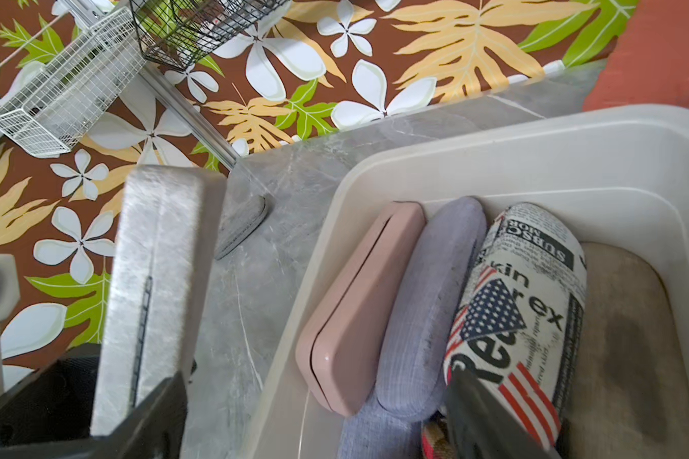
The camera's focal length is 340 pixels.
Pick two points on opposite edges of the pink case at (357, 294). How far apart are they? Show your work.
Actual size ~ 15.0 cm
Edge pixels: (322, 405), (385, 208)
Size in the image = sqrt((385 - 322)**2 + (405 - 208)**2) = 207 px
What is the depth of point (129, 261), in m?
0.141
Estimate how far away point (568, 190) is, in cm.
23.6
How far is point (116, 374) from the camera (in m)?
0.143
